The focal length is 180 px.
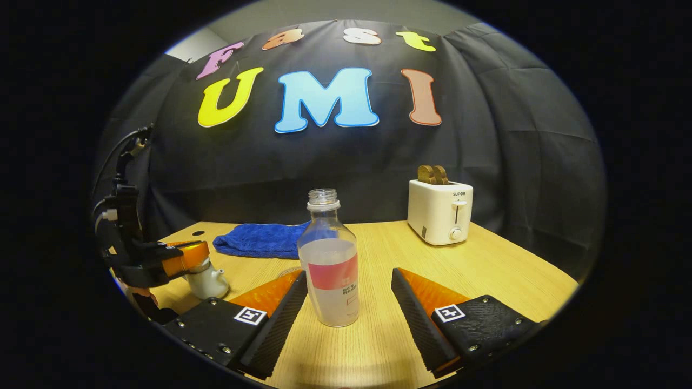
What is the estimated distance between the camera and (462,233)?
0.356 metres

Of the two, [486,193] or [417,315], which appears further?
[486,193]

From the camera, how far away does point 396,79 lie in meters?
0.523

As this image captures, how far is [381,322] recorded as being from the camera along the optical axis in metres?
0.173

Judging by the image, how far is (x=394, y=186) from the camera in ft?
1.998

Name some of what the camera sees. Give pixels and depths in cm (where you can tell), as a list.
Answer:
- uncapped clear water bottle (330, 275)
- white toaster (440, 212): 35.8 cm
- white teapot (208, 282)
- wooden table (503, 275)

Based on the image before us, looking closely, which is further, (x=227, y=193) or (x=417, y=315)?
(x=227, y=193)

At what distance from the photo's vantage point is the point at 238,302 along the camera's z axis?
73 mm

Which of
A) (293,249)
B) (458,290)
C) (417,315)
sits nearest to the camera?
(417,315)

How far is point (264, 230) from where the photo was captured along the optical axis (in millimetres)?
459

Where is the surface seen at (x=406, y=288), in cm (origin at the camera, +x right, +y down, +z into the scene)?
(4.2, 7.1, 10.2)

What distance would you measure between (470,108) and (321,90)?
65.0cm

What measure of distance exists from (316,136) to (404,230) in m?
0.473

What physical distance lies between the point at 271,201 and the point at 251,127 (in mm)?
351

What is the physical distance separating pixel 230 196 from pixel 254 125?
34.7cm

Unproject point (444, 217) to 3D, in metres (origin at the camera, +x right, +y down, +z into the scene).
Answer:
(0.227, 0.048, 0.356)

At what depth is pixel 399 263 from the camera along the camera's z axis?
0.335m

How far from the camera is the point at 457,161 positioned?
0.576 metres
